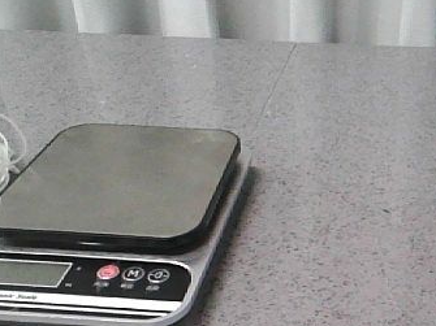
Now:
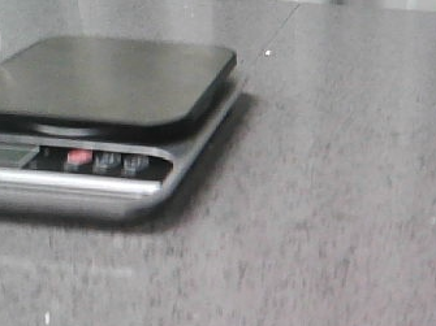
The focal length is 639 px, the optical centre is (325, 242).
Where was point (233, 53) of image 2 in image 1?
[237, 138]
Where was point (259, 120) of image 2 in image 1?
[263, 199]
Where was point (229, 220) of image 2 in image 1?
[242, 325]
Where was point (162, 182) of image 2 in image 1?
[183, 297]
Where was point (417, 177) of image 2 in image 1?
[408, 264]
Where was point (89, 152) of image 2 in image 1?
[116, 264]
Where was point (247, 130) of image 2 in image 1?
[253, 214]
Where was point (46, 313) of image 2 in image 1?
out of view
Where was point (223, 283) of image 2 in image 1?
out of view
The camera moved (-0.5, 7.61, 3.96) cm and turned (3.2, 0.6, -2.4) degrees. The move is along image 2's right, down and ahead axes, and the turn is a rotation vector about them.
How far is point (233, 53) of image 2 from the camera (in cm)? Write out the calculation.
Same point in image 1: (237, 138)
Lens distortion: small
Without the rotation = (237, 138) rotated by (-3.2, -0.6, 2.4) degrees = (235, 171)
Parallax in y = 171 - 53 = 118 px
Pixels from centre = 171 - 242 = -71 px
Depth = (focal length × move down - pixels from centre × move ahead) / parallax = (639 × 7.61 - (-71) × 3.96) / 118 = (4862.79 - (-281.16)) / 118 = 5143.95 / 118 = 43.6 cm
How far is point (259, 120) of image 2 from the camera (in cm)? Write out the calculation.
Same point in image 1: (263, 199)
Lens distortion: small
Without the rotation = (263, 199) rotated by (-3.2, -0.6, 2.4) degrees = (257, 232)
Parallax in y = 232 - 120 = 112 px
Pixels from centre = 232 - 242 = -10 px
Depth = (focal length × move down - pixels from centre × move ahead) / parallax = (639 × 7.61 - (-10) × 3.96) / 112 = (4862.79 - (-39.6)) / 112 = 4902.39 / 112 = 43.8 cm
